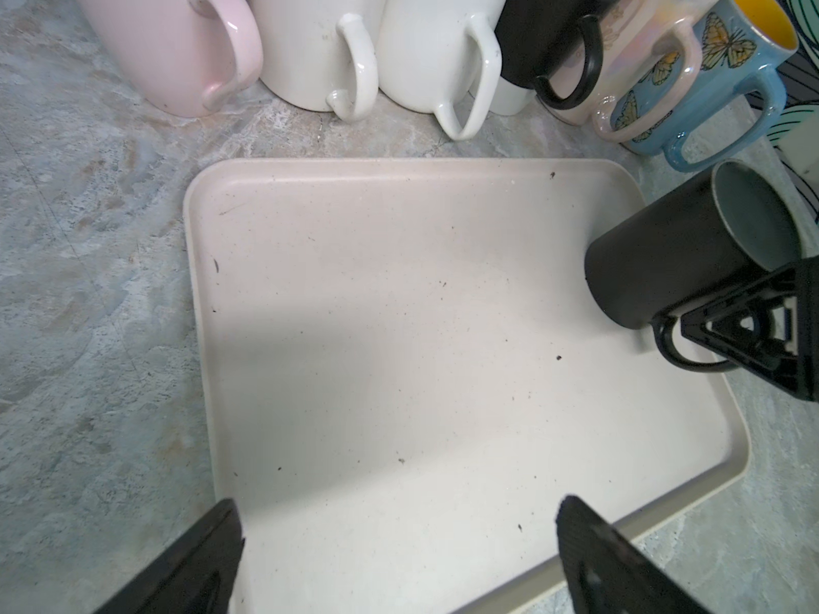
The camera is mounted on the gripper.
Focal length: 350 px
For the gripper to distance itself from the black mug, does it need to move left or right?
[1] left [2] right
1

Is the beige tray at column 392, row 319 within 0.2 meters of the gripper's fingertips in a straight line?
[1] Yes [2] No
1

